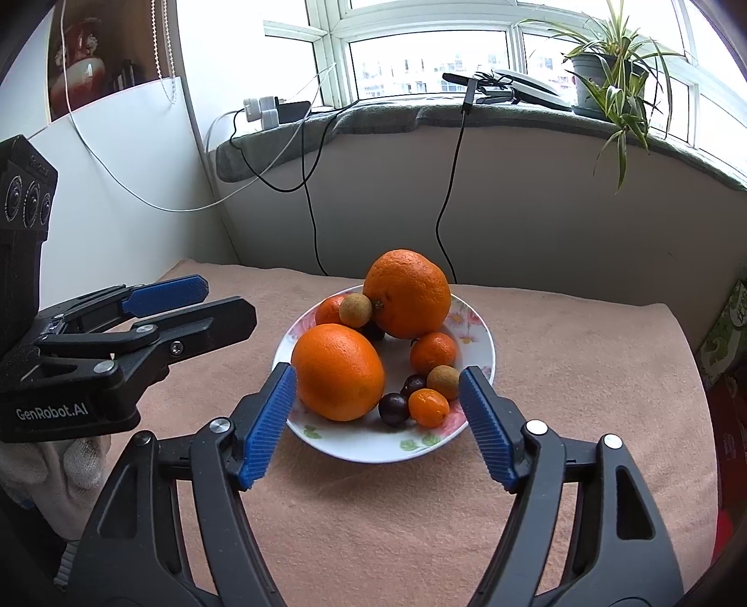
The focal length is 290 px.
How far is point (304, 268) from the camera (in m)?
0.580
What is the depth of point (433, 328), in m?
0.225
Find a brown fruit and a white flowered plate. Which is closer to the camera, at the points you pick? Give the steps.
Brown fruit: pixel (356, 308), depth ≈ 21.7 cm
White flowered plate: pixel (367, 441), depth ≈ 17.7 cm
Compare the depths: 17.7 < 21.7
Answer: white flowered plate
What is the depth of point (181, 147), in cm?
44.0
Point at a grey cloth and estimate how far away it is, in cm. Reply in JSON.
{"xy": [382, 116], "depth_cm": 35.5}
